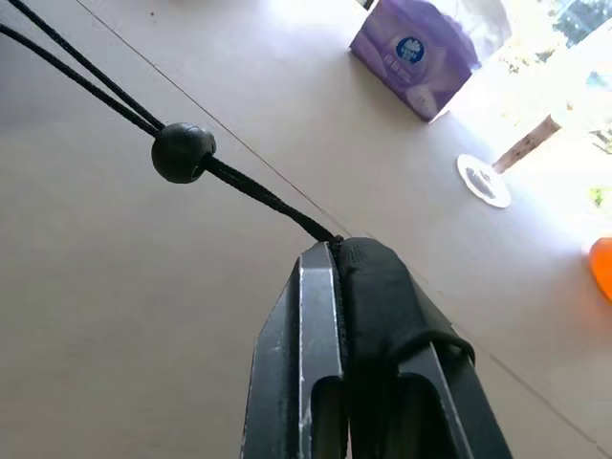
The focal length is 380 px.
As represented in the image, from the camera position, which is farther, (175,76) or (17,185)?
(175,76)

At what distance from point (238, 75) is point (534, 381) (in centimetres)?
26.0

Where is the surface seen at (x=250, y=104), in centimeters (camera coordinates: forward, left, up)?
(23.1, 3.1, 7.7)

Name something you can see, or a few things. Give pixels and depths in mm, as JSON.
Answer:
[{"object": "bead", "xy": [184, 152], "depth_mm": 101}]

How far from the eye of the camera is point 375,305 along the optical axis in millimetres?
63

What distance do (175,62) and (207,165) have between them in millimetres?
147

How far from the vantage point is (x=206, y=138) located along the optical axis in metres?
0.109

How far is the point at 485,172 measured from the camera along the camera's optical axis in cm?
36.5

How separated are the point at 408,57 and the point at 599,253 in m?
0.268

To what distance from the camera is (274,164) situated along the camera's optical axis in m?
0.211

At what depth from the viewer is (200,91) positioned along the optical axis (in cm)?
21.6

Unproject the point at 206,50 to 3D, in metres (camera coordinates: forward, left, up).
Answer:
(0.243, 0.061, 0.117)

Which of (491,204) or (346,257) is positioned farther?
(491,204)

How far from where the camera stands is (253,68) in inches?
10.19

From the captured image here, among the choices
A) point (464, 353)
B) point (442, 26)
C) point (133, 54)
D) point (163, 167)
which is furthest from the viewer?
point (442, 26)

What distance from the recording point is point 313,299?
66mm

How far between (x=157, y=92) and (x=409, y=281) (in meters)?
0.179

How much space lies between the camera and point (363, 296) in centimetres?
6.5
